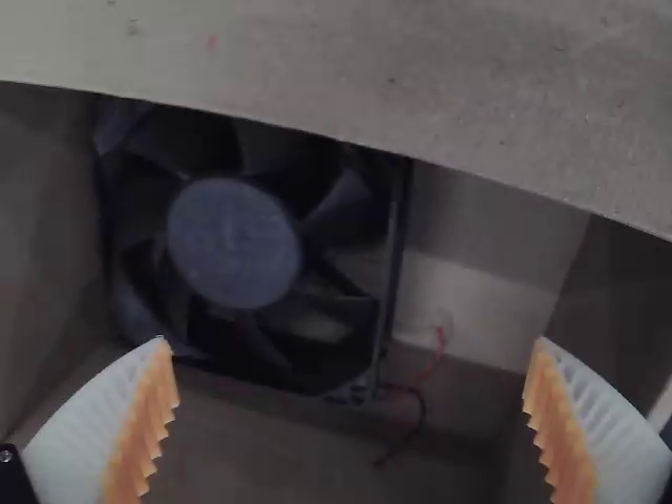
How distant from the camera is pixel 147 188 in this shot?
0.561 feet

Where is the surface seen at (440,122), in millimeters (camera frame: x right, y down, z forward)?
(12, -18, 71)

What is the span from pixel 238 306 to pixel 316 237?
0.035 m

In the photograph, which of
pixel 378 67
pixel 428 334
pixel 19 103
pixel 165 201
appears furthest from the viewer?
pixel 428 334

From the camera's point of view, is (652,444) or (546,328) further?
(546,328)

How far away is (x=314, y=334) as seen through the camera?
0.623ft

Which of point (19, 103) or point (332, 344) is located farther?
point (332, 344)

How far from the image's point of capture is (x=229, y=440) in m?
0.187

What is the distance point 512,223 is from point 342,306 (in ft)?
0.189

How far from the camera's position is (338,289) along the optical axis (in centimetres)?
17.2

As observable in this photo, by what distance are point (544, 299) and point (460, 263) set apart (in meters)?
0.031

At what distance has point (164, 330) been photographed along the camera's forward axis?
0.195 m

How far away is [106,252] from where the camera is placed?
0.627ft

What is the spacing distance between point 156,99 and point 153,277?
0.120 metres

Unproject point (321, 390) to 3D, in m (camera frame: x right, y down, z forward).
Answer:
(-0.007, 0.041, 0.186)

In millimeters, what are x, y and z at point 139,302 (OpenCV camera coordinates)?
(-72, 13, 193)

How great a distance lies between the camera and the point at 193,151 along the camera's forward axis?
160 millimetres

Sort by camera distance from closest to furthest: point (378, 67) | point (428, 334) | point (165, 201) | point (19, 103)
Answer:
point (378, 67)
point (19, 103)
point (165, 201)
point (428, 334)

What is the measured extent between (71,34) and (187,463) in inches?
5.60

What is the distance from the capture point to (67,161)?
0.537 ft

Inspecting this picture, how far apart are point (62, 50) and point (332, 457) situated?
0.520ft

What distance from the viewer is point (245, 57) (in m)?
0.072

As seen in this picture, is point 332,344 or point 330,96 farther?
point 332,344
